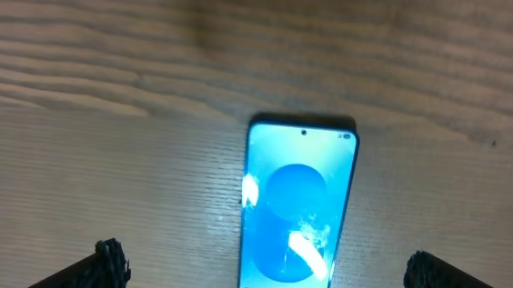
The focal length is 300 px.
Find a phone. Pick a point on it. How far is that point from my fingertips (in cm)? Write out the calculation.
Where the fingertips would meet: at (261, 268), depth ~ 9.5 cm
Phone: at (300, 157), depth ~ 20.4 cm
Forward = object depth - fingertip depth = 20.4 - 9.5 = 10.9 cm
Right of the fingertips ~ 2.6 cm
Down from the fingertips ~ -3.8 cm
Straight-line distance = sqrt(forward**2 + right**2 + down**2) = sqrt(10.9**2 + 2.6**2 + (-3.8)**2) = 11.8 cm
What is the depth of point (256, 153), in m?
0.205
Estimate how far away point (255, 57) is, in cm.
19.1
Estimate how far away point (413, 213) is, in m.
0.226
